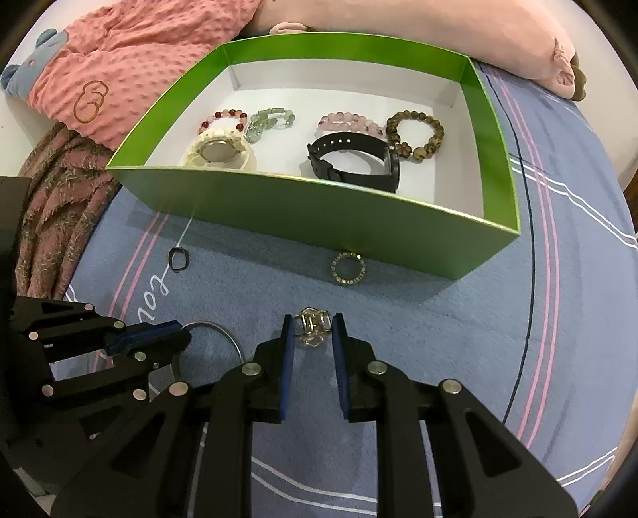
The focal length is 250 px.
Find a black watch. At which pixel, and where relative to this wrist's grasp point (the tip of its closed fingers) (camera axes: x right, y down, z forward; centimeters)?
(355,161), offset (3.2, -11.8, 6.1)

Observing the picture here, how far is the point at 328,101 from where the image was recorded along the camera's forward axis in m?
0.224

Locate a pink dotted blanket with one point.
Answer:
(131,76)

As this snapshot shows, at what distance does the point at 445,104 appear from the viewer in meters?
0.203

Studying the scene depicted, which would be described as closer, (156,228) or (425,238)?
(425,238)

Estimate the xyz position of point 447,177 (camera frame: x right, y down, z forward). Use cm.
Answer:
(11.0, -6.8, 17.5)

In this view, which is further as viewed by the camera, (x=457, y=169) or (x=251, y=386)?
(x=457, y=169)

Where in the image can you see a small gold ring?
(313, 328)

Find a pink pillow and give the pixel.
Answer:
(459, 36)

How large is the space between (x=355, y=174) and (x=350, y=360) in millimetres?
116

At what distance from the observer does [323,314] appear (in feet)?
0.414

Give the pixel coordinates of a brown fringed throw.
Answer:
(52, 188)

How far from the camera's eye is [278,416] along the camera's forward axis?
0.065m

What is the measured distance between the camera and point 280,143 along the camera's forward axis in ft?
0.680

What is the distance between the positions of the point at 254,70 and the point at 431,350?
0.340 m

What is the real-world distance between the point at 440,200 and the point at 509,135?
0.165m

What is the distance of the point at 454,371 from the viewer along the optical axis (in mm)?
130

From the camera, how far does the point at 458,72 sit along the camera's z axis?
160 millimetres

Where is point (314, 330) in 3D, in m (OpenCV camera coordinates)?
(0.000, 0.036, 0.122)

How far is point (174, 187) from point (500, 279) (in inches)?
9.54

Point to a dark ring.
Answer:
(178, 259)

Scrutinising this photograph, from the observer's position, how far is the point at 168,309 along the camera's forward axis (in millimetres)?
167

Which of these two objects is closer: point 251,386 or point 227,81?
point 251,386
